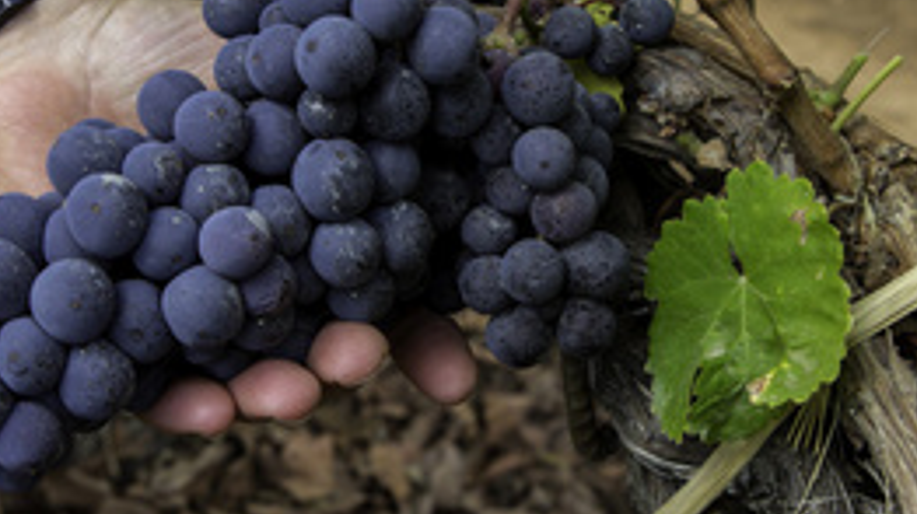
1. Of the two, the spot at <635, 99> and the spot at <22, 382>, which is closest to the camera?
the spot at <22, 382>
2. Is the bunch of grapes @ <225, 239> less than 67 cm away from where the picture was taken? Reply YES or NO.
YES
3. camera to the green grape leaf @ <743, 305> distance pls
approx. 31.0 cm
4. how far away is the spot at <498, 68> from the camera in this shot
approx. 31.4 cm
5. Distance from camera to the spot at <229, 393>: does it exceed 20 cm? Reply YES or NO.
YES
